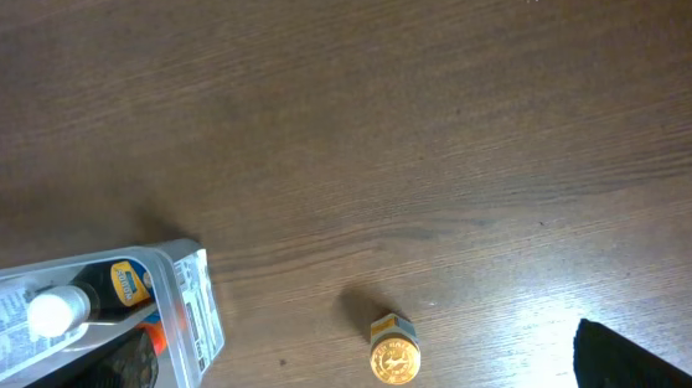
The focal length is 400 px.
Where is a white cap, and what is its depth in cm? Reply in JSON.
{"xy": [58, 310], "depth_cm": 25.7}
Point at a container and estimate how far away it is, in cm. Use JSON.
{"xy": [171, 259], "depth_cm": 28.6}
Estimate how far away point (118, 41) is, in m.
0.35
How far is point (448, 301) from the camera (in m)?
0.36
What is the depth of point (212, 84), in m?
0.35
